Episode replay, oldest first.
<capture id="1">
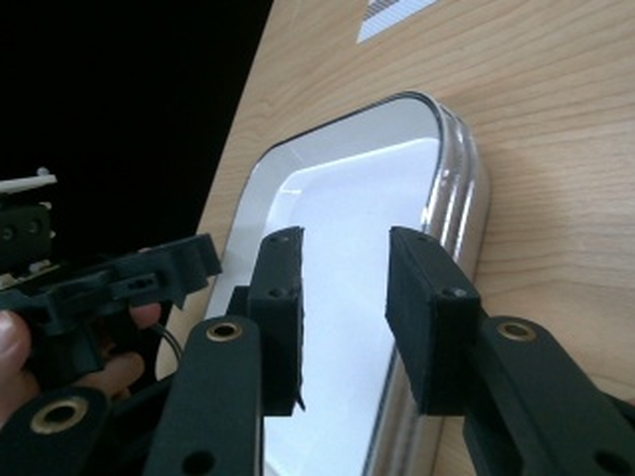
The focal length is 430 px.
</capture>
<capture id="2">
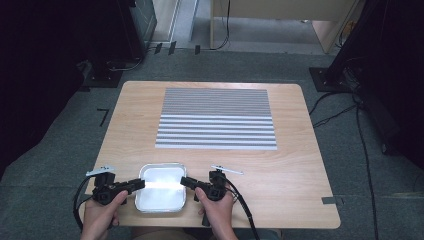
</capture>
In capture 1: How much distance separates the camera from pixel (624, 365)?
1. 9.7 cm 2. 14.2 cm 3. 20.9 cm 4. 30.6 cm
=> 1
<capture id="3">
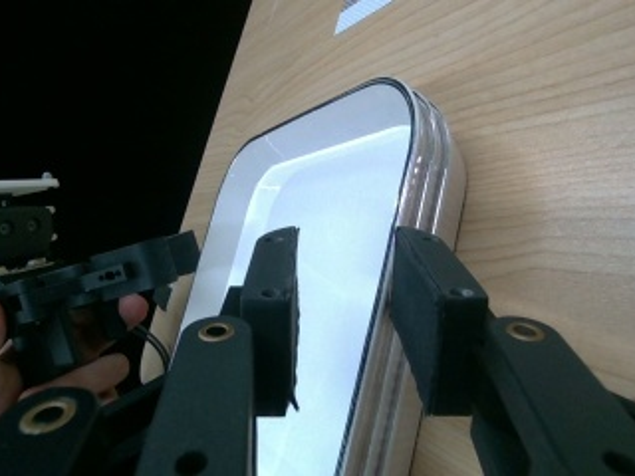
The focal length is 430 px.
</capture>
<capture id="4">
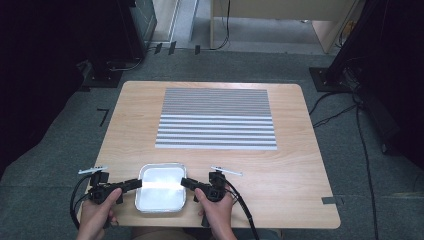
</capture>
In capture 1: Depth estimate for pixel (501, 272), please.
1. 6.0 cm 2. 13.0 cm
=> 2
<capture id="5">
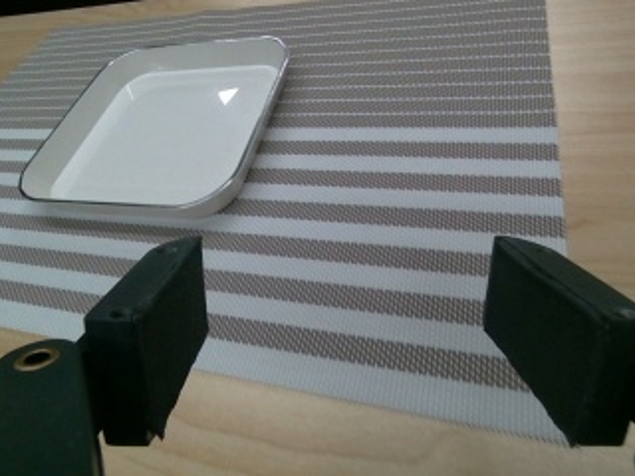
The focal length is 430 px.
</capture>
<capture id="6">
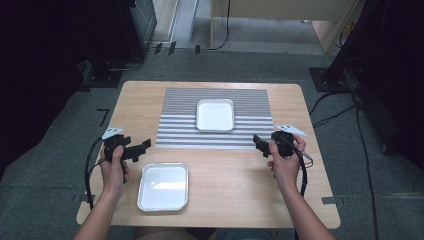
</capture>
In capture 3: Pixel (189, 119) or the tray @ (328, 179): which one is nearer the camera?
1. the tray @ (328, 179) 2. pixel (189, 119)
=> 1
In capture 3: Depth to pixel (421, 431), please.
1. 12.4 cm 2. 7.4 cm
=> 1
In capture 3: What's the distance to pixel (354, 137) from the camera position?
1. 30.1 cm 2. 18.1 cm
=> 2
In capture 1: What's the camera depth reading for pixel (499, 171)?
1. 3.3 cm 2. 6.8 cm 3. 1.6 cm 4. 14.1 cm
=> 4
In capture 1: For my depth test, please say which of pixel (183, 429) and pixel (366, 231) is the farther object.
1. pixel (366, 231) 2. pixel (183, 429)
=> 1
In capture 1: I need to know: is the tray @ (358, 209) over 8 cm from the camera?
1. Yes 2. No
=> 1
